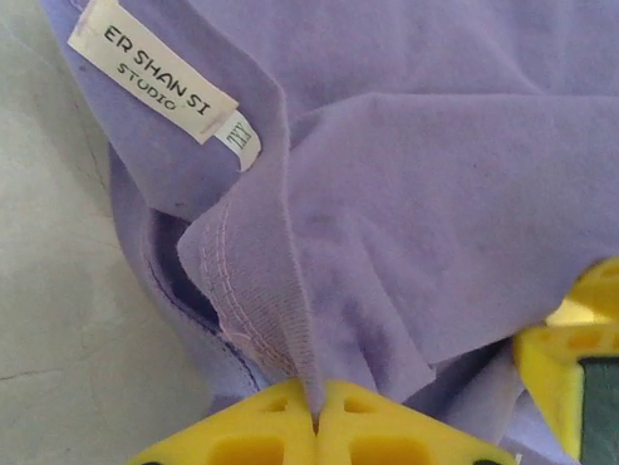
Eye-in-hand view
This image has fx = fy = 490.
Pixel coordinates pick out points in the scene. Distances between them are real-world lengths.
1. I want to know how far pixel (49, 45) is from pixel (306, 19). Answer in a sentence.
The straight-line distance between pixel (49, 45) and pixel (306, 19) is 0.085 m.
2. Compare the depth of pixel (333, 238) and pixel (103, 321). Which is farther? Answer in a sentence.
Of pixel (333, 238) and pixel (103, 321), the camera is farther from pixel (103, 321).
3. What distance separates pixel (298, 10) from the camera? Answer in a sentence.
The camera depth at pixel (298, 10) is 0.169 m.
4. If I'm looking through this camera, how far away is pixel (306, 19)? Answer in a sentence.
The z-distance from the camera to pixel (306, 19) is 0.169 m.
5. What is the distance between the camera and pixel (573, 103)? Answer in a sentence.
Pixel (573, 103) appears at a camera distance of 0.189 m.
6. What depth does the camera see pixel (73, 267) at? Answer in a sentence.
The picture puts pixel (73, 267) at a depth of 0.155 m.
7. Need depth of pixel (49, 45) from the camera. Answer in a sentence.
Along the camera's viewing axis, pixel (49, 45) is 0.158 m out.
